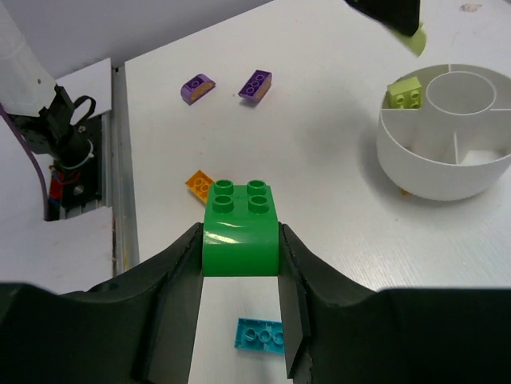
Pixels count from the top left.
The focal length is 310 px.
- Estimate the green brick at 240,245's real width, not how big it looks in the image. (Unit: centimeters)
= 3.1
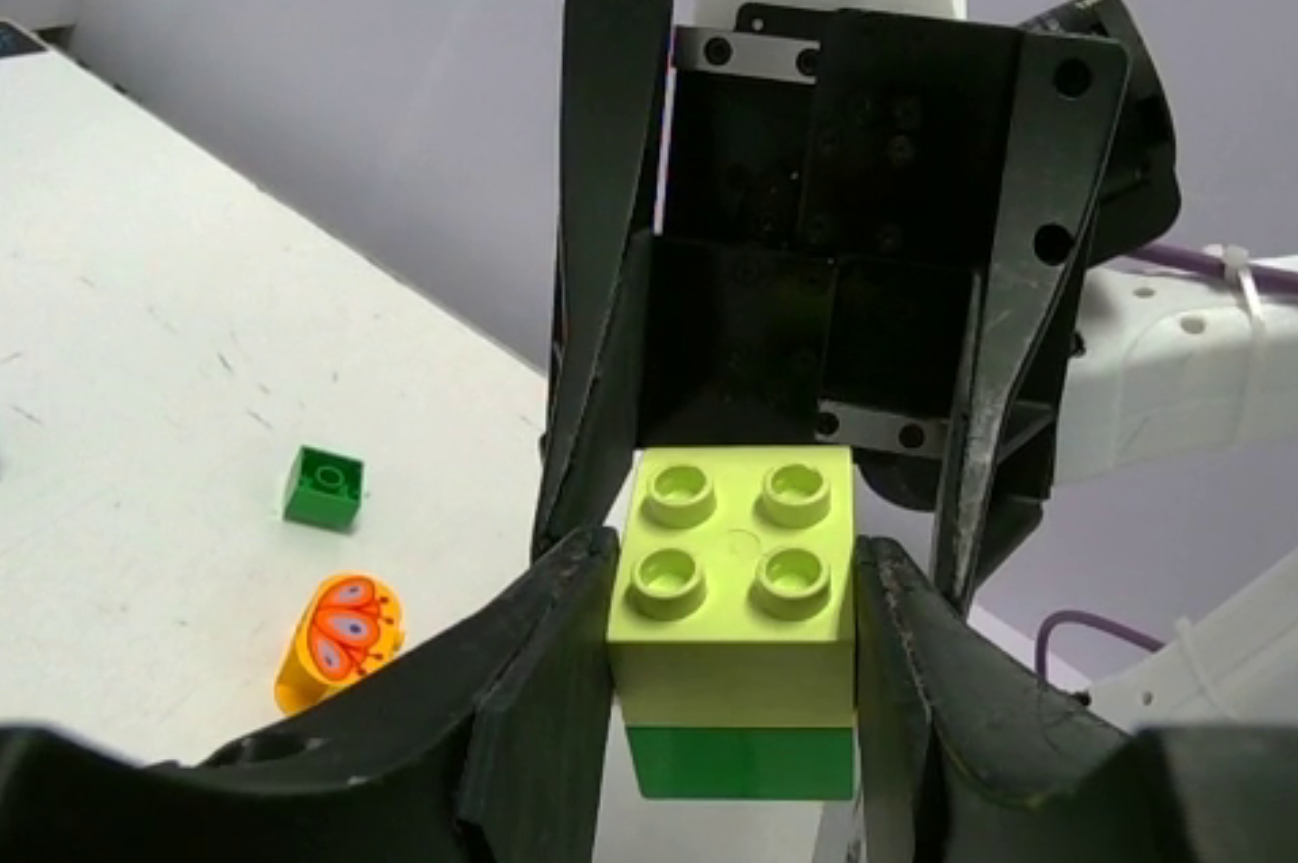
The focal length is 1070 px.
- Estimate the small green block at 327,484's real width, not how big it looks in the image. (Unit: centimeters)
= 3.3
